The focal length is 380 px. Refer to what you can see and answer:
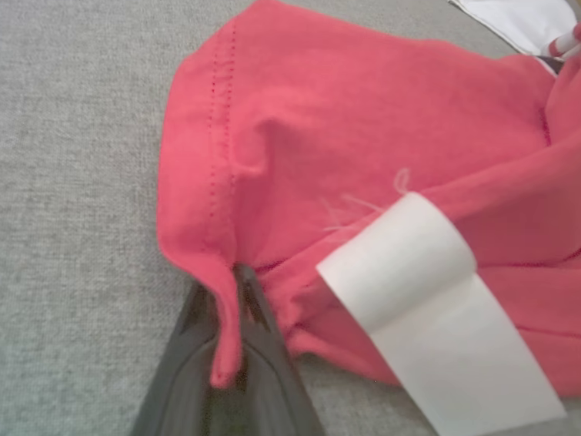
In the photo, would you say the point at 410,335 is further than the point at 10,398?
Yes

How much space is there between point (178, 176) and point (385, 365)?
6.8cm

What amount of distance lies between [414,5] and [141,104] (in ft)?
0.665

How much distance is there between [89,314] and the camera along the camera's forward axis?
0.259 ft

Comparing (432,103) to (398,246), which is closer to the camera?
(398,246)

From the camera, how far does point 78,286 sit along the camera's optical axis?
0.081m

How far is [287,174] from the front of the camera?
4.08 inches

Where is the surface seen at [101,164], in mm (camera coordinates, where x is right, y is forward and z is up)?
(-55, 104, 16)

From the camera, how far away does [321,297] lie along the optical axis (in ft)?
0.305

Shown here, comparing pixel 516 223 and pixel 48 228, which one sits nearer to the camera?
pixel 48 228

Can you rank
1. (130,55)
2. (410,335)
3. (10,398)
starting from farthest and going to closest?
(130,55)
(410,335)
(10,398)

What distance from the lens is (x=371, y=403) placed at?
0.089 m

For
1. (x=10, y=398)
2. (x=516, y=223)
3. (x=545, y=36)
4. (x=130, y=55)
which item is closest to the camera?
(x=10, y=398)

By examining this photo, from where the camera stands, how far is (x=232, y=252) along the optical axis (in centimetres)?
9.4

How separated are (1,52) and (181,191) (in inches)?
3.77

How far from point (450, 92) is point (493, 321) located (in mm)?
74

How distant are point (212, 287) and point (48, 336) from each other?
0.125 ft

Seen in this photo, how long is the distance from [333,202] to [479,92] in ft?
0.212

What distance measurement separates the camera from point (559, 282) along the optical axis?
4.50 inches

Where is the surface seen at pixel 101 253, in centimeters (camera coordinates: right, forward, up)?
(-4.7, 8.8, -0.9)

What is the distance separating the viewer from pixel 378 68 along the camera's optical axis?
0.121 m

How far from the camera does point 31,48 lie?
0.126m

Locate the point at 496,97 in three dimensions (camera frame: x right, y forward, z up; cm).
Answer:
(6.5, 13.5, 3.8)
